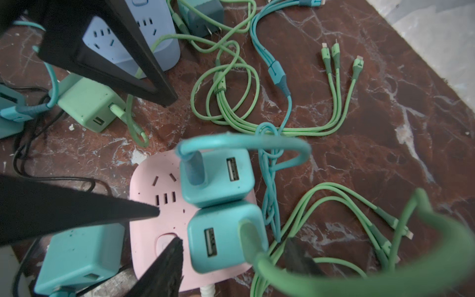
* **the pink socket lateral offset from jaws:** 0.060m left
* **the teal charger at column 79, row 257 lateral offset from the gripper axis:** 0.100m left
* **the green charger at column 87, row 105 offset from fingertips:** 0.128m left, then 0.052m up, then 0.092m forward
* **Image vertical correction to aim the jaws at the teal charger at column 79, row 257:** down
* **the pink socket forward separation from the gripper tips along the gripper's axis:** 0.046m
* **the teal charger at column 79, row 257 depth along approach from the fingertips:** 0.009m
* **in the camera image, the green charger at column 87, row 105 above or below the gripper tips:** above
